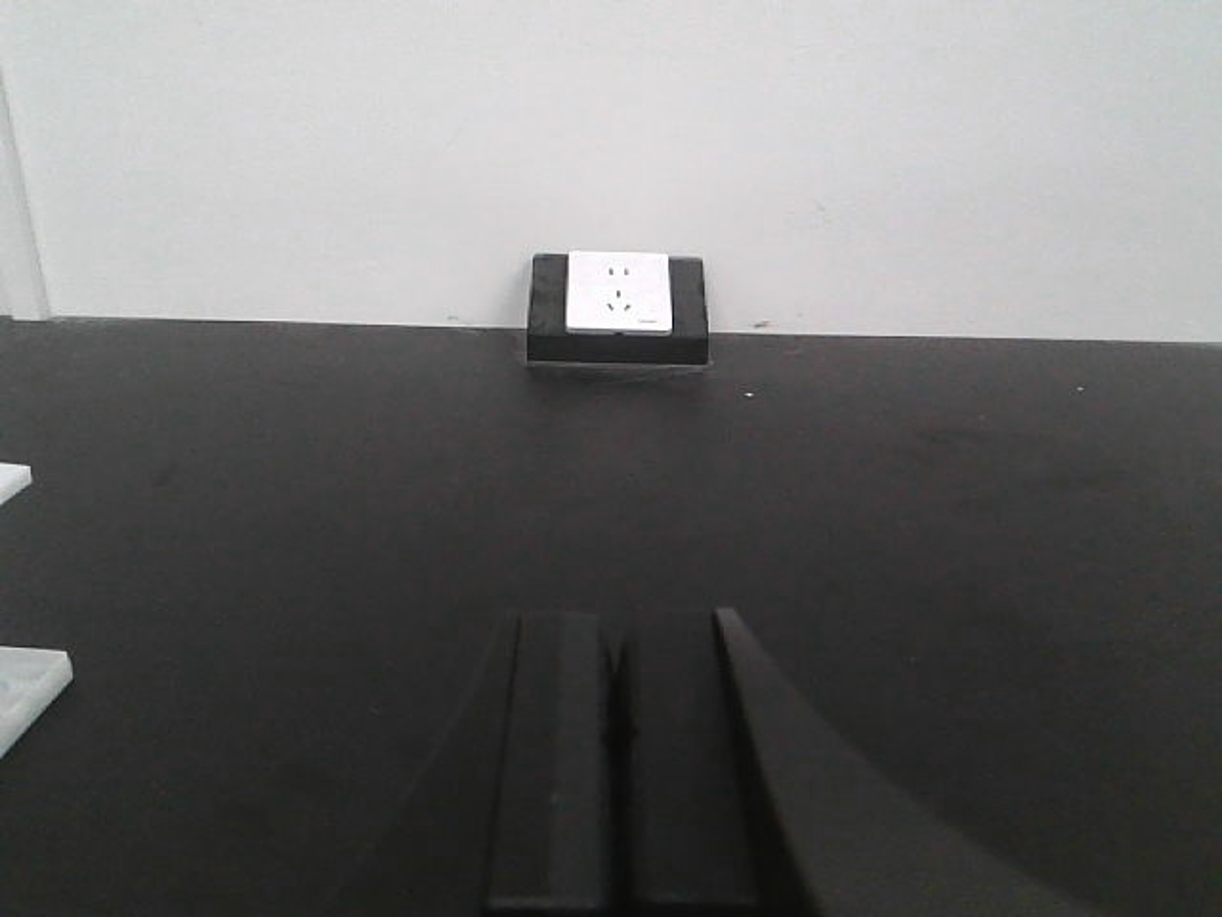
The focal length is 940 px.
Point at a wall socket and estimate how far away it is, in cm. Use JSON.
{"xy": [617, 295], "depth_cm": 77.1}
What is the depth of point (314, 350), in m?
0.761
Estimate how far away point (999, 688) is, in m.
0.399
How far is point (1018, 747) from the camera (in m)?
0.367
